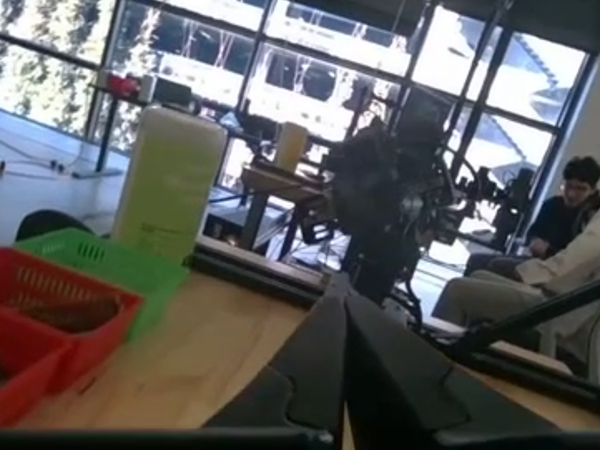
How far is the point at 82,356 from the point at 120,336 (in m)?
0.083

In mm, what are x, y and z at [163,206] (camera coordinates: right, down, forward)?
(-167, -22, 662)

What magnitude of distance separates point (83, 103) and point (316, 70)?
82.09 inches

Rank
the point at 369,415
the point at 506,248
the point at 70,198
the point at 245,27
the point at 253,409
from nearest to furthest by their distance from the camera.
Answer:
the point at 253,409 < the point at 369,415 < the point at 506,248 < the point at 70,198 < the point at 245,27

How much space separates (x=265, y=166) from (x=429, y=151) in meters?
1.639

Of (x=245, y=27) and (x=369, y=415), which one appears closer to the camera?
(x=369, y=415)

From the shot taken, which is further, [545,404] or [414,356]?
[545,404]

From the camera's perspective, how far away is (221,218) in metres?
2.808

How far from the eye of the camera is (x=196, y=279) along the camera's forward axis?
0.764m

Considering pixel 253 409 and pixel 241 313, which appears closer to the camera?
pixel 253 409

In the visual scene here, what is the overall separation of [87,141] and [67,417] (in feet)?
15.758

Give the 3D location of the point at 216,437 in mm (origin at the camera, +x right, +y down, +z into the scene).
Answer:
(-5, 14, 34)

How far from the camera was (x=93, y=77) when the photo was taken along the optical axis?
4739 mm

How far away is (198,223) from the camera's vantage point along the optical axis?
2.307 feet

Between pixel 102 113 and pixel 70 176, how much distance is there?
2.323 ft

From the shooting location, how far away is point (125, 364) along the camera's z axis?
49.4 centimetres

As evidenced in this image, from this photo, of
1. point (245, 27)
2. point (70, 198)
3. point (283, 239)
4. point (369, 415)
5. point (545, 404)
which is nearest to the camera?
point (369, 415)

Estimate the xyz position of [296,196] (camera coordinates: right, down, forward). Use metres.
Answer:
(-0.013, -0.108, 2.075)

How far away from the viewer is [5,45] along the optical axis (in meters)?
4.826

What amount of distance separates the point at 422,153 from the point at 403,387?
0.622 m

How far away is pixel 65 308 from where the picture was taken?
490mm

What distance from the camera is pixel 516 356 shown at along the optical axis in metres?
0.800

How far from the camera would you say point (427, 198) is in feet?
2.128
